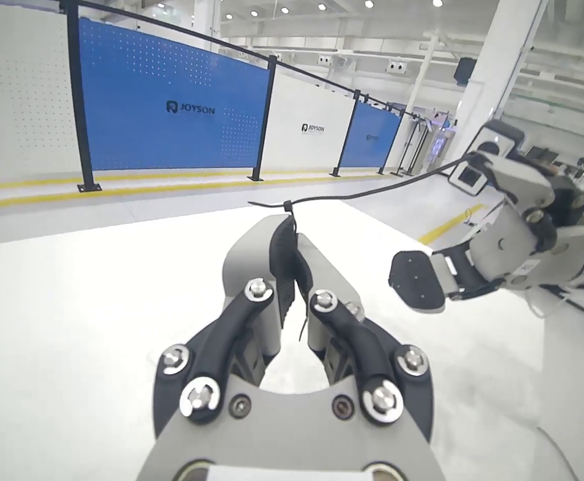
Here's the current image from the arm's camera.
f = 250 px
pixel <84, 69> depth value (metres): 1.4
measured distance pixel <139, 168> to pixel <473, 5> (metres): 5.8
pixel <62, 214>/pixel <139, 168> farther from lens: pixel <139, 168>
